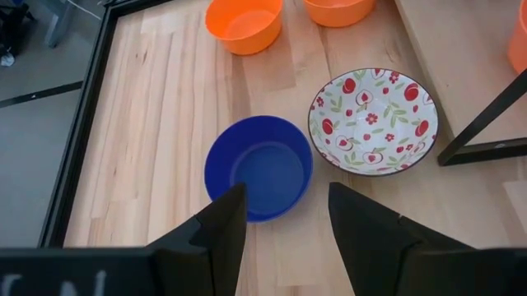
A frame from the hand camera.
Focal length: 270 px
**Question:** Ignoring left-right and up-down, how far ahead of the fingers along the tool axis is the thin black bar seen at (498,108)? No need to be exact.
**Answer:** ~81 millimeters

**Question:** Must the end effector translate rightward to align with the orange bowl seen at (332,12)?
**Answer:** Yes

**Question:** From the wrist cam's point of view, where is the thin black bar seen at (498,108) relative to the gripper's aim, horizontally and vertically? No need to be exact.
**Answer:** 147 millimeters right / 22 millimeters up

**Question:** Which way is the patterned bowl seen at (374,122), left or right of the gripper jaws?
**Answer:** Right

**Question:** To center the gripper on the blue bowl seen at (260,157), go left or right?
**Answer:** Left

